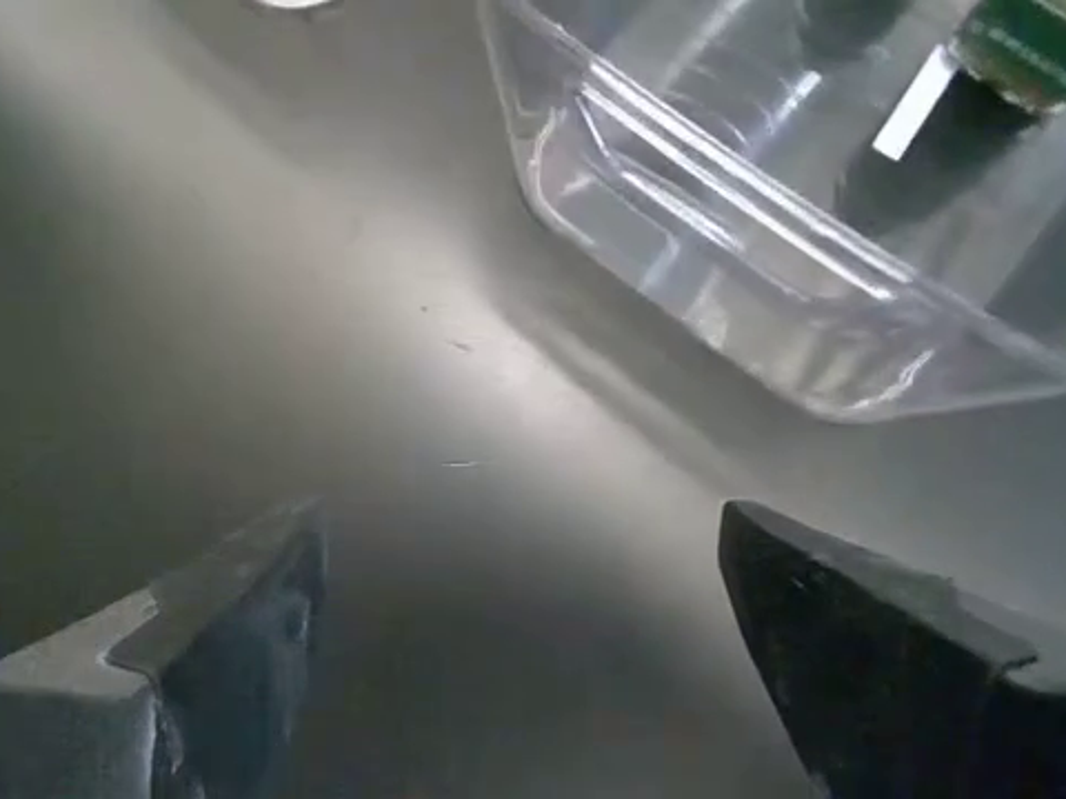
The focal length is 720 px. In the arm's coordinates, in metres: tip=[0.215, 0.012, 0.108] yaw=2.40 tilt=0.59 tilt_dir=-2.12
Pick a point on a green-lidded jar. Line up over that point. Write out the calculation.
Green-lidded jar: pixel (1040, 47)
Where the gripper would land: (543, 547)
Gap right in the image ≈ 0.151 m
Gap up in the image ≈ 0.144 m
Image right, in the arm's axes = (cos(yaw), sin(yaw)) = (cos(2.40), sin(2.40)) = (-0.737, 0.675)
Image up, in the arm's axes = (-sin(yaw), cos(yaw)) = (-0.675, -0.737)
Move = gap right · image right + gap up · image up = 0.151 · (-0.737, 0.675) + 0.144 · (-0.675, -0.737) = (-0.208, -0.004) m
Target = tip + move = (0.215, 0.012) + (-0.208, -0.004) = (0.007, 0.008) m
Distance to move = √((-0.208)² + (-0.004)²) = 0.208 m
Already lined up (within 0.02 m)? 0.208 ≥ 0.02, so no
